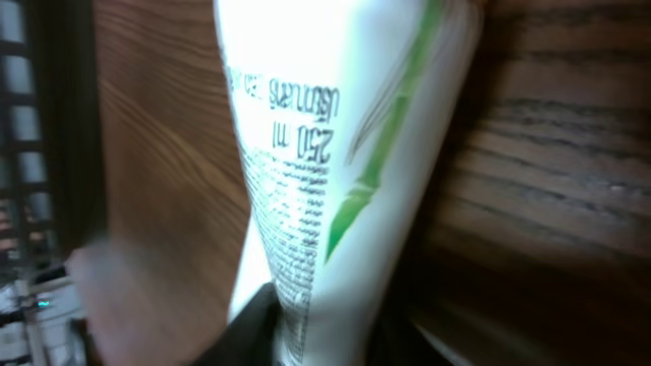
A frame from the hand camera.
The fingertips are 2 cm off the table.
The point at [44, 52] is 3 cm above the table.
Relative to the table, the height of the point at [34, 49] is 4 cm.
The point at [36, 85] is 4 cm above the table.
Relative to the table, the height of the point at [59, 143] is 3 cm.
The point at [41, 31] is 3 cm above the table.
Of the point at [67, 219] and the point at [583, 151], the point at [583, 151] is lower.
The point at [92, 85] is 0 cm above the table.
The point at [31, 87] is 4 cm above the table.
